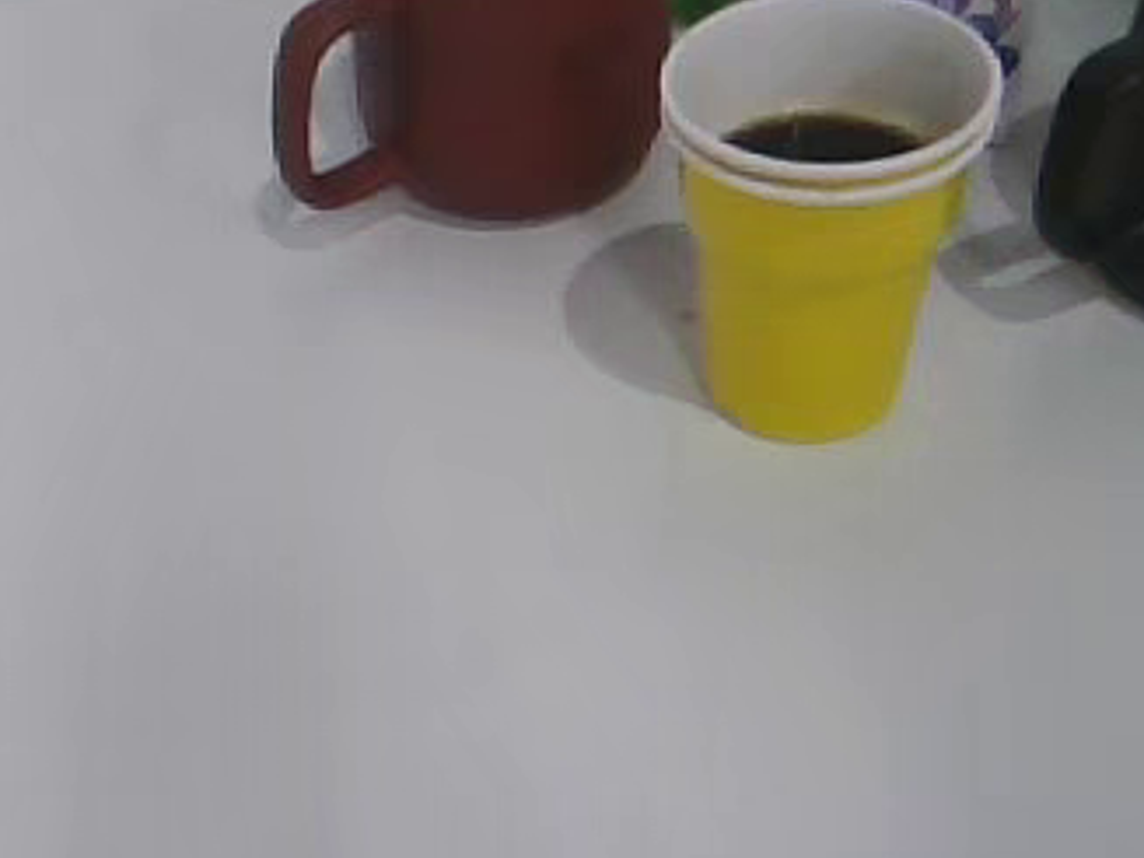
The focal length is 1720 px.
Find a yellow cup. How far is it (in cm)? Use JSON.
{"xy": [820, 257], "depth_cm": 36.9}
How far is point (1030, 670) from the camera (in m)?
0.364
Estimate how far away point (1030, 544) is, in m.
0.388
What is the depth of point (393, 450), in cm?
43.2
